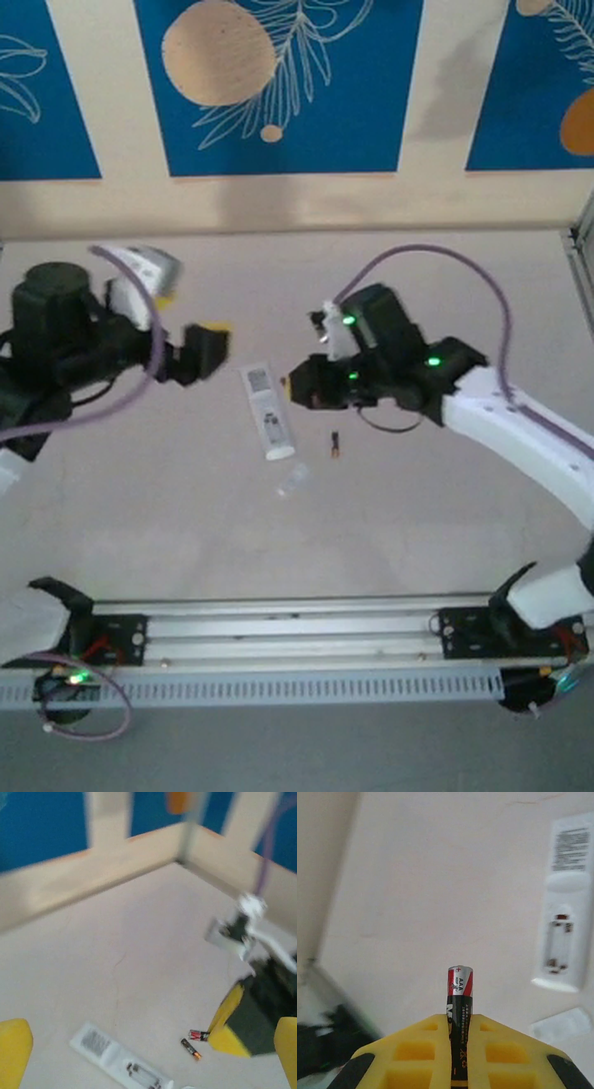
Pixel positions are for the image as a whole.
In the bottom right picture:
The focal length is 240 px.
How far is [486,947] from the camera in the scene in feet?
1.03

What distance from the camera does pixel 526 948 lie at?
0.28m

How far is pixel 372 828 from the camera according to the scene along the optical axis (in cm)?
51.8

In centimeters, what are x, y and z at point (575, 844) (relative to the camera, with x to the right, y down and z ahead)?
(13.1, -9.6, 23.7)

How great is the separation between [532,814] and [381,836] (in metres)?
0.32

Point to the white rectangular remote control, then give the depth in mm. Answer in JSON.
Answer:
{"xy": [569, 903], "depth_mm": 235}

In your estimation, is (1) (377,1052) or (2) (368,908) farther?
(2) (368,908)

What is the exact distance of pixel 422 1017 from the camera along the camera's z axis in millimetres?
376

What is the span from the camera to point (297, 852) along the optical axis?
56.6 cm

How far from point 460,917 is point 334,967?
1.214 feet

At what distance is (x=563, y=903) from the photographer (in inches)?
9.42

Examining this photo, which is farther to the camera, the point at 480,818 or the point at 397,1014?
the point at 397,1014

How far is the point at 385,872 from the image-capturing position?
0.47 meters

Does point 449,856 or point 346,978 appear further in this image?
point 346,978

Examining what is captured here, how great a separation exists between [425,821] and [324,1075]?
44.8 centimetres

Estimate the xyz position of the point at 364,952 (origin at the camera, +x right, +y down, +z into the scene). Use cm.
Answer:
(-16.3, 2.4, 49.6)

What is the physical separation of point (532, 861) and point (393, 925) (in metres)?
0.26

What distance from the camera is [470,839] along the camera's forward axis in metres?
0.35
